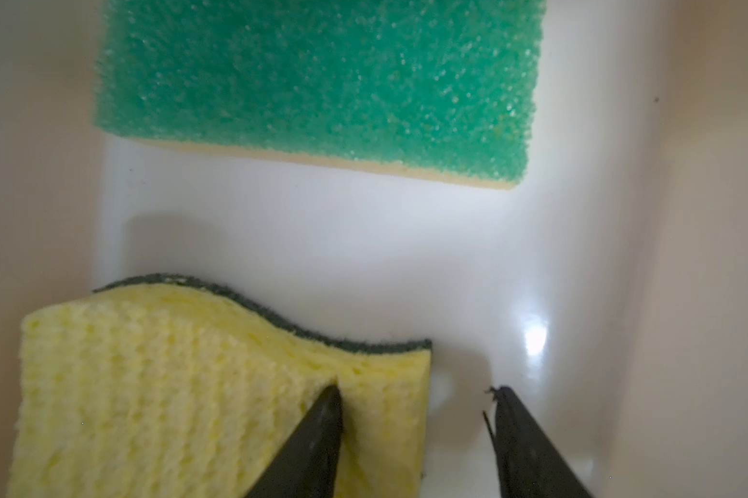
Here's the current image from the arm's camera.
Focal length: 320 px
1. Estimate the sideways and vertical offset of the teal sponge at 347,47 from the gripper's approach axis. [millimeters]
19 left, 88 up
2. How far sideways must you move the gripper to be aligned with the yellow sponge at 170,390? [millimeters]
69 left
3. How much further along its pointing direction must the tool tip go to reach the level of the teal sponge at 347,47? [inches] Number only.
1.5
